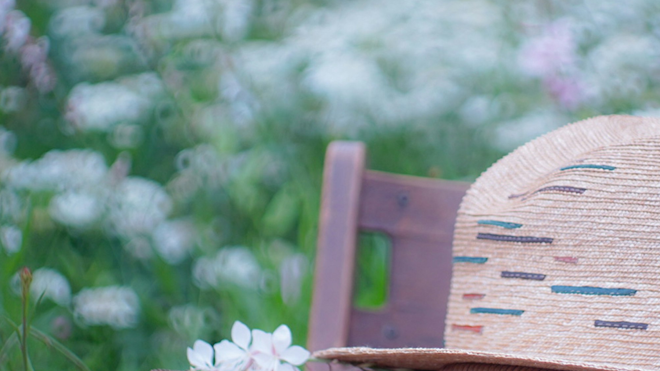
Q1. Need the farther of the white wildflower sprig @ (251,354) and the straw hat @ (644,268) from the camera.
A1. The white wildflower sprig.

